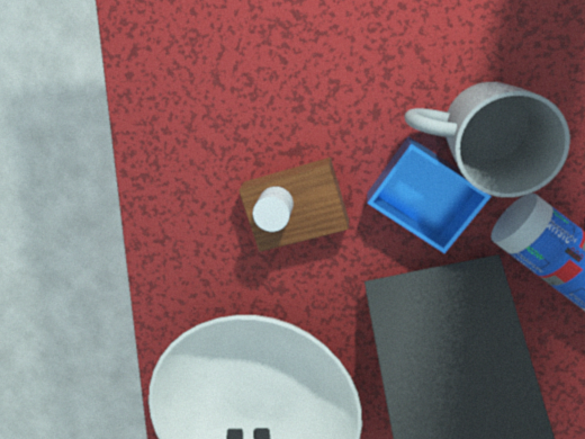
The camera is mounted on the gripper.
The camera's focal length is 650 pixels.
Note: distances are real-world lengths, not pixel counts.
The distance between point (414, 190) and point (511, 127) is 3 inches.
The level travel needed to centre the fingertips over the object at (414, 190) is 3 inches.
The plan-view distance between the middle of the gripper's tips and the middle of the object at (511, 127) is 5 inches.
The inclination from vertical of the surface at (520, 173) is 2 degrees.
